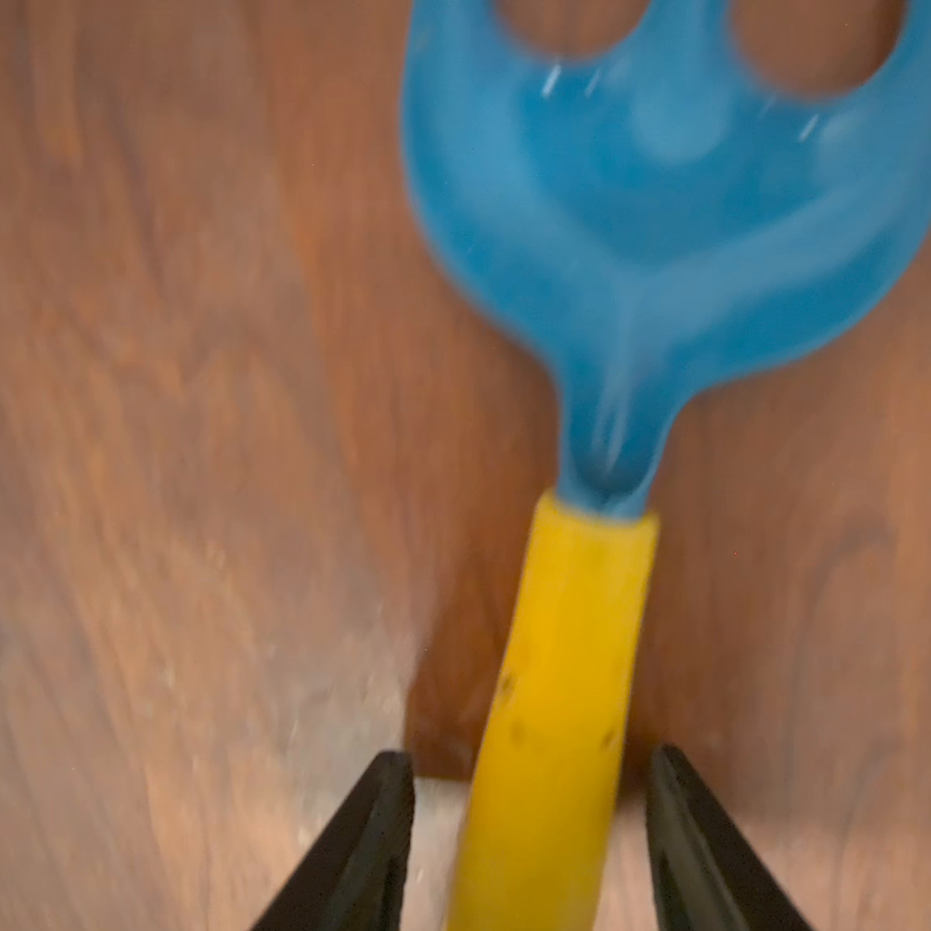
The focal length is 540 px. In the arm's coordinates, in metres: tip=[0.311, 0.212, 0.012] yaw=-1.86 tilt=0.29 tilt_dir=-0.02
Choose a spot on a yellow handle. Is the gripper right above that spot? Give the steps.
Yellow handle: at (549, 759)
Spot straight below the gripper: (538, 786)
Offset right in the image ≈ 0.002 m
Offset up in the image ≈ 0.016 m
Image right, in the arm's axes = (cos(yaw), sin(yaw)) = (cos(-1.86), sin(-1.86)) = (-0.285, -0.958)
Image up, in the arm's axes = (-sin(yaw), cos(yaw)) = (0.958, -0.285)
Move = offset right × image right + offset up × image up = 0.002 × (-0.285, -0.958) + 0.016 × (0.958, -0.285) = (0.015, -0.006) m
New position = tip + move = (0.311, 0.212) + (0.015, -0.006) = (0.326, 0.206) m
Length of the move = √(0.015² + (-0.006)²) = 0.016 m
Lined up (within 0.02 m)? 0.016 < 0.02, so yes
